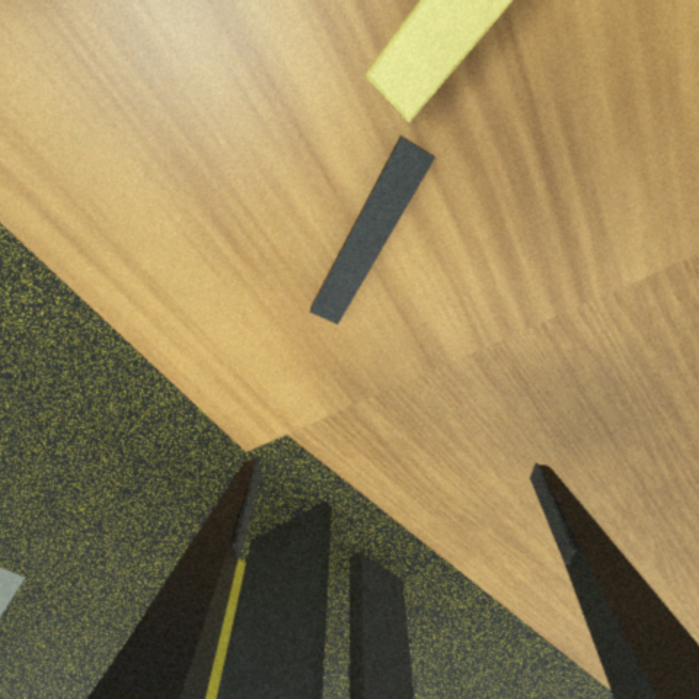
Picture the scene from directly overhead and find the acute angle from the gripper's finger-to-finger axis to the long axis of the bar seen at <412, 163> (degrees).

62

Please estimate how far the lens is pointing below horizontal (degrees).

56

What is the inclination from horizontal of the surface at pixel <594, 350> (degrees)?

0

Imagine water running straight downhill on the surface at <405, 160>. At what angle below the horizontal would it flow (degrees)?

0

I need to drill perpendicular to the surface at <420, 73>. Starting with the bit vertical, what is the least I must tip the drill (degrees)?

0

